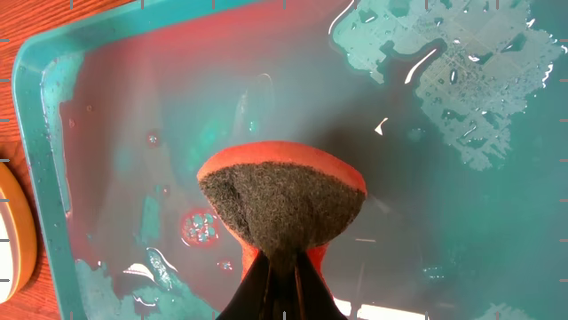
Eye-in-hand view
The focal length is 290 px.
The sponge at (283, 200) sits 3.5 inches from the camera.
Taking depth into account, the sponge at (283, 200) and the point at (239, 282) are 5.7 inches apart.
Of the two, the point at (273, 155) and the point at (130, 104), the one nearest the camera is the point at (273, 155).
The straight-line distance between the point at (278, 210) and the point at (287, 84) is 4.0 inches.
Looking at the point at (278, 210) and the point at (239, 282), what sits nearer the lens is the point at (278, 210).
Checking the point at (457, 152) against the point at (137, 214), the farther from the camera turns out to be the point at (137, 214).
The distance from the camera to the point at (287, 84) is 6.7 inches.
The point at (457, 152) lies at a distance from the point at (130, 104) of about 8.8 inches.
